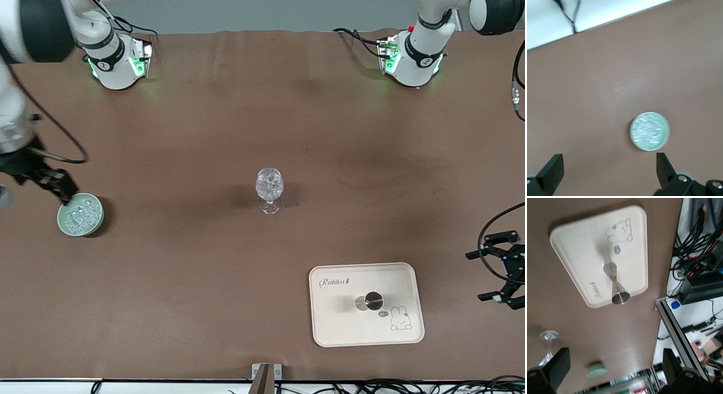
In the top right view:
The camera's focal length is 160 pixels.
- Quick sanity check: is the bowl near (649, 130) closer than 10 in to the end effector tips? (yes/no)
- No
